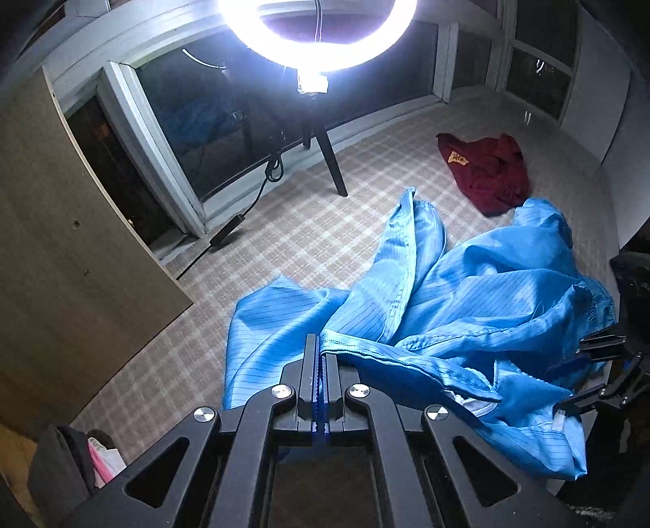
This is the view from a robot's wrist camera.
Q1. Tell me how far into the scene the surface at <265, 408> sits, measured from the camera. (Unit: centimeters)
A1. ~7 cm.

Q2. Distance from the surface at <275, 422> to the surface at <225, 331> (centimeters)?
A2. ~28 cm.

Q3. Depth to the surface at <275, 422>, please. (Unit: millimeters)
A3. ~66 mm.

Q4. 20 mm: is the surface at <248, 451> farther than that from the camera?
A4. Yes.

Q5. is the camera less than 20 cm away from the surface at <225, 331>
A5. No.

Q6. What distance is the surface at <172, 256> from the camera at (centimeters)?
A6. ~40 cm.

